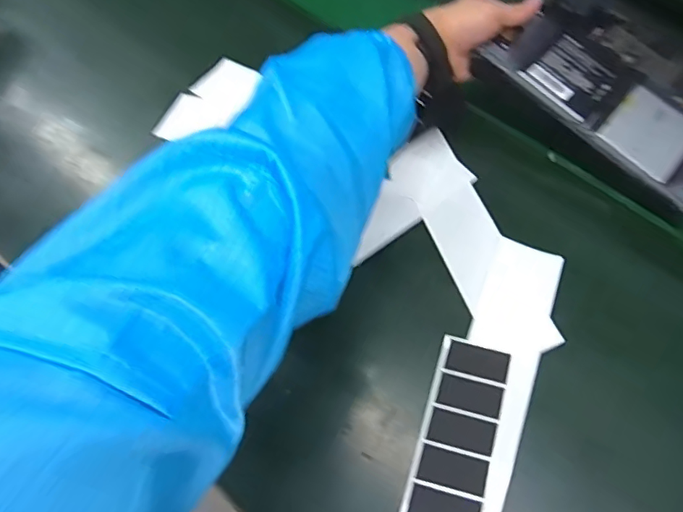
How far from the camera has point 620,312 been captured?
0.393 m

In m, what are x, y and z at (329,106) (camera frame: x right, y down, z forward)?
(-0.005, -0.092, 0.330)

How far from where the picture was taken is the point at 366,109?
339 millimetres

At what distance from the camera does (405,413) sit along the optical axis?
389mm

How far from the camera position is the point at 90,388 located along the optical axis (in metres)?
0.181

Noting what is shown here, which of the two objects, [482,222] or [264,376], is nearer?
[264,376]

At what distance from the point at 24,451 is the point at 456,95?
17.44 inches

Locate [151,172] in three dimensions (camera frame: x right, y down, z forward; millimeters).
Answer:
(-89, -41, 275)

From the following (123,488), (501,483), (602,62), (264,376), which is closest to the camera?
(123,488)

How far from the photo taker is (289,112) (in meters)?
0.315

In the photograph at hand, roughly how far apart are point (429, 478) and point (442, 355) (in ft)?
0.290

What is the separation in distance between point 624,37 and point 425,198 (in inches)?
10.65

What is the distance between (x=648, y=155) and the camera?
446mm

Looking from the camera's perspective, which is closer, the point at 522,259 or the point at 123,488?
the point at 123,488

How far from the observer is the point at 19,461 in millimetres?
156

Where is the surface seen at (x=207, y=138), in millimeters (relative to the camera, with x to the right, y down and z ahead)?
(-62, -58, 272)

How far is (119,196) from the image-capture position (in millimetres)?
272

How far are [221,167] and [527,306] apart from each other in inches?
10.48

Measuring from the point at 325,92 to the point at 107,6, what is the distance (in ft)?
2.095

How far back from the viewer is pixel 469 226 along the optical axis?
0.456 m

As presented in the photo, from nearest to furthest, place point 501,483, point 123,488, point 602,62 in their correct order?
point 123,488 → point 501,483 → point 602,62

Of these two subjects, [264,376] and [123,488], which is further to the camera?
[264,376]

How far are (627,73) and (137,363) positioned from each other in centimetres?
50.1
